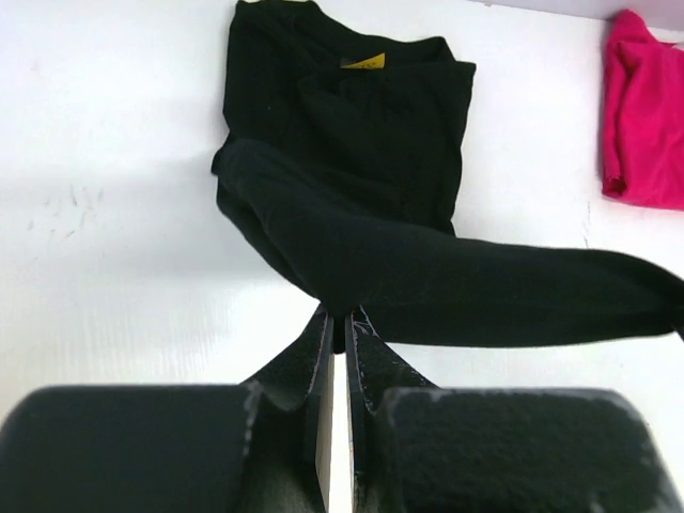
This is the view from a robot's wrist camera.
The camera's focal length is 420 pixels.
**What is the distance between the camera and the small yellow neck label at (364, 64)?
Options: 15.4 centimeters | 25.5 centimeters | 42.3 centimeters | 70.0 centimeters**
42.3 centimeters

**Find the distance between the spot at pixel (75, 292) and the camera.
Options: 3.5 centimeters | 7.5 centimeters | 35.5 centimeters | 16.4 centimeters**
35.5 centimeters

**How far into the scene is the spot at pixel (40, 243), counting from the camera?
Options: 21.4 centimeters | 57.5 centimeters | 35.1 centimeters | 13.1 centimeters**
35.1 centimeters

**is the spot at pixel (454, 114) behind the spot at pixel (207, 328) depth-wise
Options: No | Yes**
Yes

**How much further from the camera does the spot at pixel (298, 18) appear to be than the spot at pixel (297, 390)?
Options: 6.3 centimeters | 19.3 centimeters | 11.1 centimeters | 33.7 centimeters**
33.7 centimeters

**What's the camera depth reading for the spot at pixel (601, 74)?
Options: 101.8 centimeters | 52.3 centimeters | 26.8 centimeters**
52.3 centimeters

